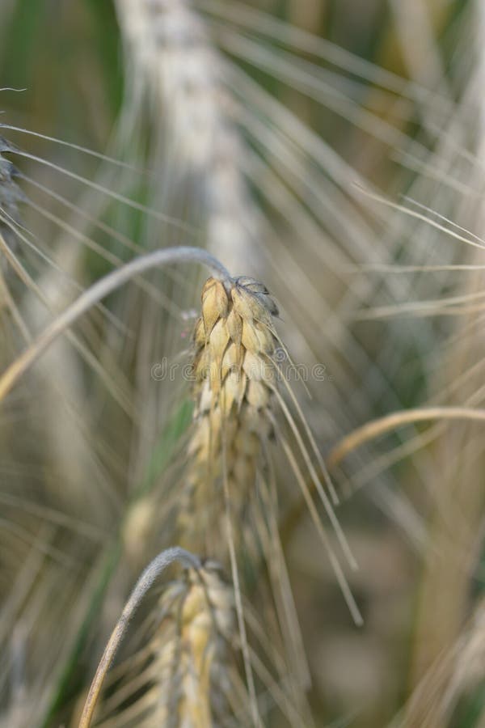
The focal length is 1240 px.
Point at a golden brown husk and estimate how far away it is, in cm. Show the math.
Location: (227, 406)
Endpoints: (212, 552), (244, 277)
Span in the image = √((244 - 212)² + (552 - 277)²) = 277 px
Real span ≈ 4.8 cm
Depth = focal length × real span / span in the image = 1240 × 4.8 / 277 = 21.5 cm
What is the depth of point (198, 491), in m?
0.236
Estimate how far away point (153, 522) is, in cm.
26.6
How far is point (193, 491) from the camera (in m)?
0.238
